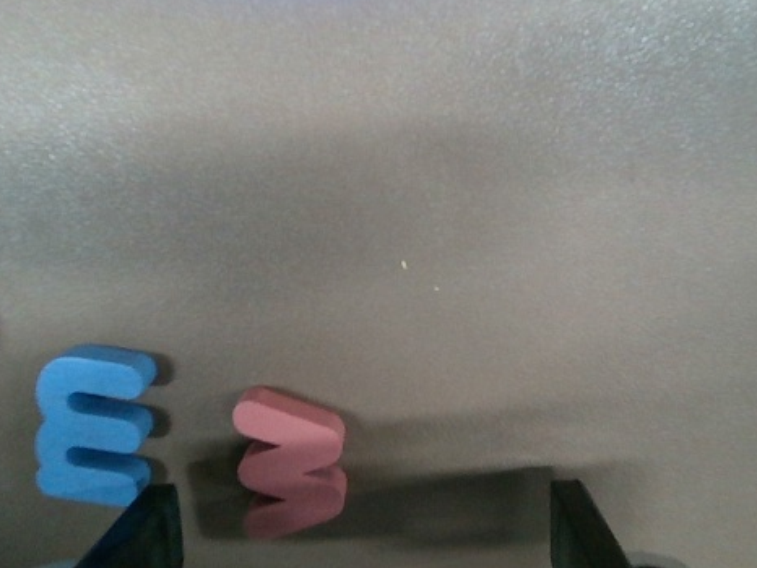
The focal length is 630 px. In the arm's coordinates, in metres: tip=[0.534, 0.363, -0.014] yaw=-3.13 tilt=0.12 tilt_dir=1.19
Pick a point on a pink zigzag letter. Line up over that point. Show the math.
Pink zigzag letter: pixel (289, 458)
Going straight down, the gripper lands at: (366, 490)
Offset right in the picture ~ -0.016 m
Offset up in the picture ~ 0.018 m
Picture right, in the arm's axes = (cos(yaw), sin(yaw)) = (cos(-3.13), sin(-3.13)) = (-1.000, -0.012)
Picture up, in the arm's axes = (-sin(yaw), cos(yaw)) = (0.012, -1.000)
Move = offset right * picture right + offset up * picture up = -0.016 * (-1.000, -0.012) + 0.018 * (0.012, -1.000) = (0.016, -0.018) m
Target = tip + move = (0.534, 0.363) + (0.016, -0.018) = (0.550, 0.345) m
Length of the move = sqrt(0.016**2 + (-0.018)**2) = 0.024 m
Lined up to begin with (within 0.02 m)? 0.024 >= 0.02, so no
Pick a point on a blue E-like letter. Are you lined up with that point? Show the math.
Blue E-like letter: pixel (93, 422)
Going straight down, the gripper lands at: (366, 490)
Offset right in the picture ~ -0.060 m
Offset up in the picture ~ 0.028 m
Picture right, in the arm's axes = (cos(yaw), sin(yaw)) = (cos(-3.13), sin(-3.13)) = (-1.000, -0.012)
Picture up, in the arm's axes = (-sin(yaw), cos(yaw)) = (0.012, -1.000)
Move = offset right * picture right + offset up * picture up = -0.060 * (-1.000, -0.012) + 0.028 * (0.012, -1.000) = (0.060, -0.027) m
Target = tip + move = (0.534, 0.363) + (0.060, -0.027) = (0.594, 0.336) m
Length of the move = sqrt(0.060**2 + (-0.027)**2) = 0.066 m
Lined up (within 0.02 m)? 0.066 >= 0.02, so no
